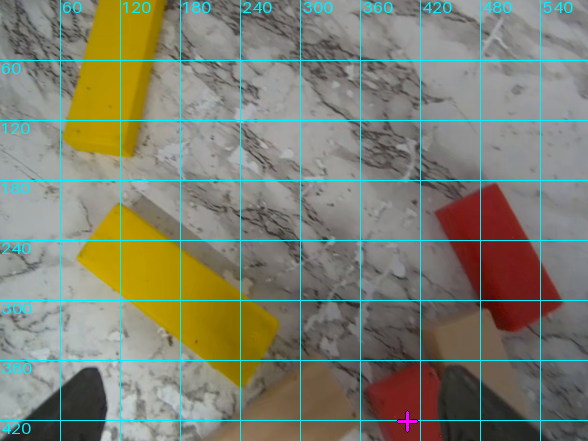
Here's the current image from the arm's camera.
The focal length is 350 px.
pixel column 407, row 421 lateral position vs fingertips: right by 6.1 cm
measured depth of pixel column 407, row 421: 14.8 cm
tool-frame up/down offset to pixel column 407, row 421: down by 5.9 cm
